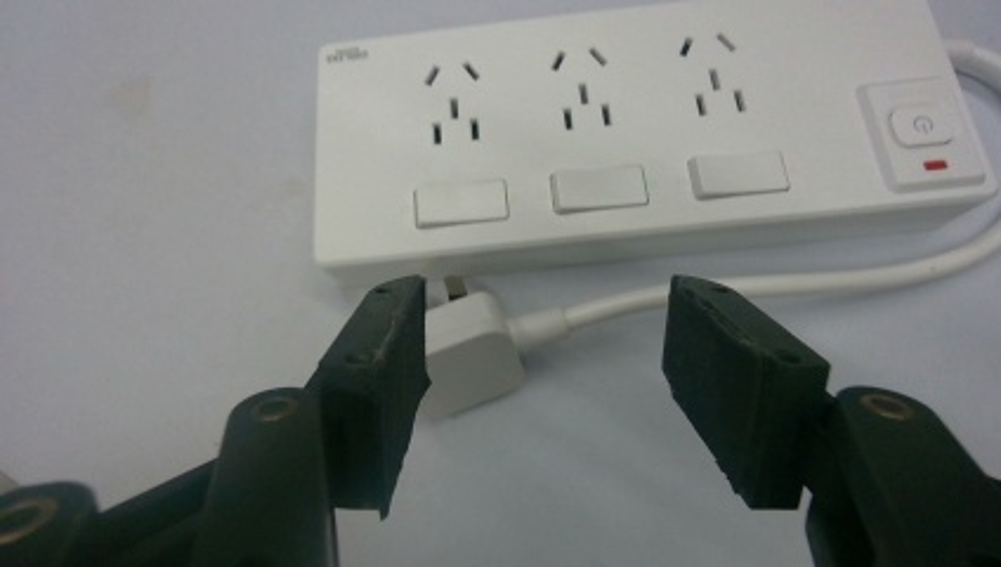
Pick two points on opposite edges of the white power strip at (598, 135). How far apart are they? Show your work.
Actual span: about 20.6 cm
Opposite edges: (317, 164), (961, 99)
Apparent span = sqrt((961 - 317)^2 + (164 - 99)^2) = 647 px
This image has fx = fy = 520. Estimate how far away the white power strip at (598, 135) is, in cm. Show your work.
Distance = focal length * actual span / apparent span = 520 * 20.6 / 647 = 16.6 cm
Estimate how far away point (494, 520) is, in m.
0.161
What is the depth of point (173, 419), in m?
0.178
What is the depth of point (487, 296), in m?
0.151
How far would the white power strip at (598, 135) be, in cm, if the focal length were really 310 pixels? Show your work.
Distance = focal length * actual span / apparent span = 310 * 20.6 / 647 = 9.9 cm
